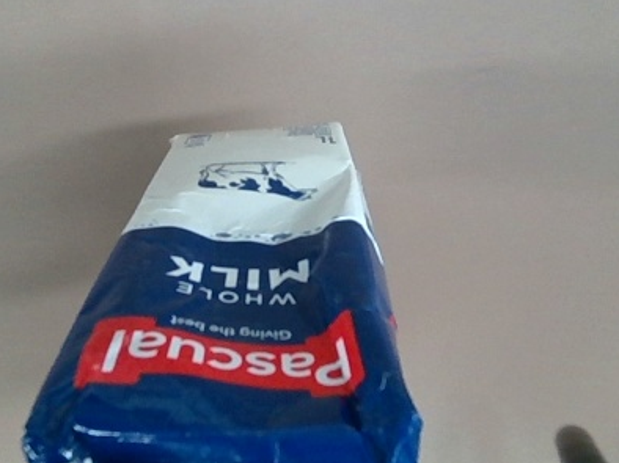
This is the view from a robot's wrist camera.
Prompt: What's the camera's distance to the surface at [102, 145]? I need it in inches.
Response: 17 in.

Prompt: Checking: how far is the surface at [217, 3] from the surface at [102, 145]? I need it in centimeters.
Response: 13 cm.

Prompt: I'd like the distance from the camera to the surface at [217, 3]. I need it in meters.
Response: 0.41 m.

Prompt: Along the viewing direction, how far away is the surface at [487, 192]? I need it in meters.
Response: 0.49 m.

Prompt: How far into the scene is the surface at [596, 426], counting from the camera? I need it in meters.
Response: 0.61 m.

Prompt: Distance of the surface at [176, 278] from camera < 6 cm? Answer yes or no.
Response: No.

